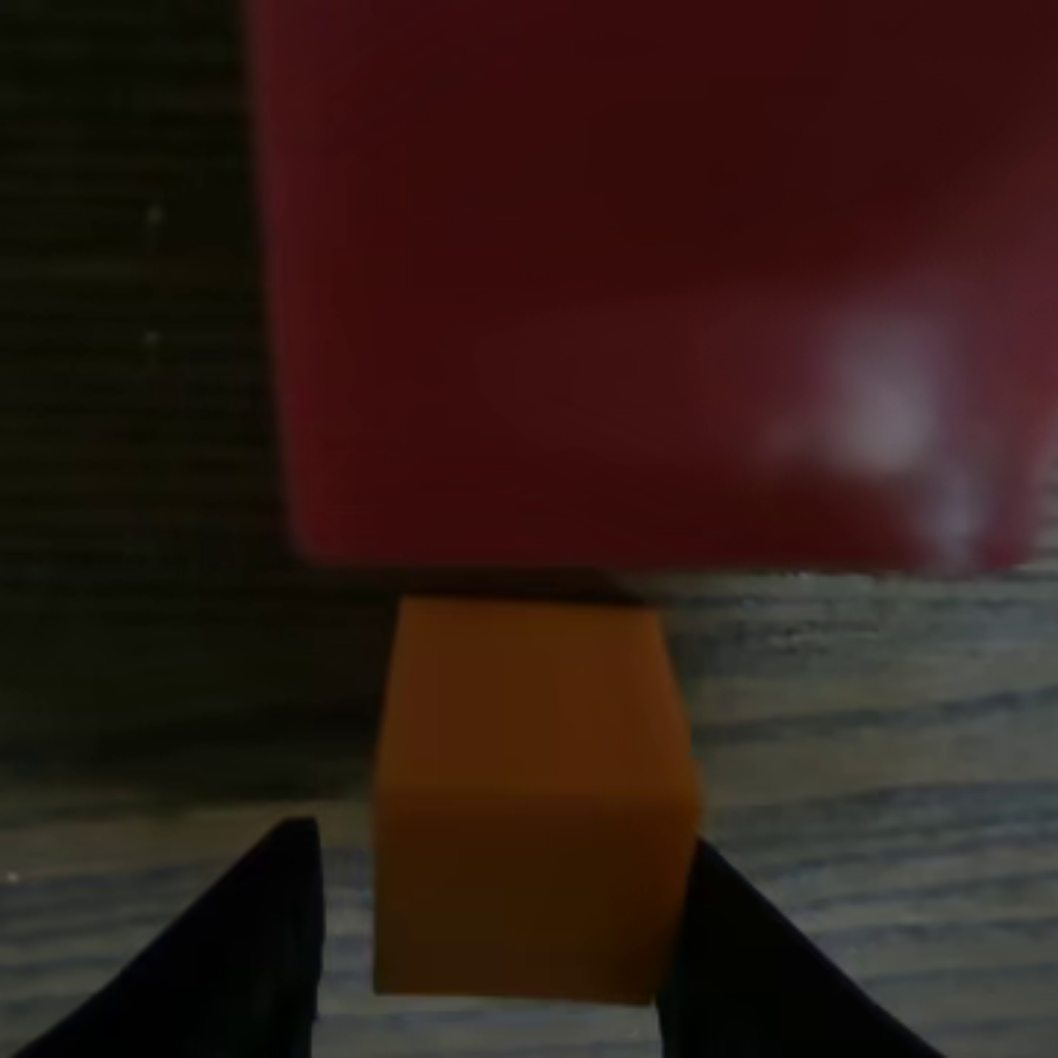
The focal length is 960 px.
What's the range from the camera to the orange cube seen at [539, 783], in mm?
About 77 mm
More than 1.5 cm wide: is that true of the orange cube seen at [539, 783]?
Yes
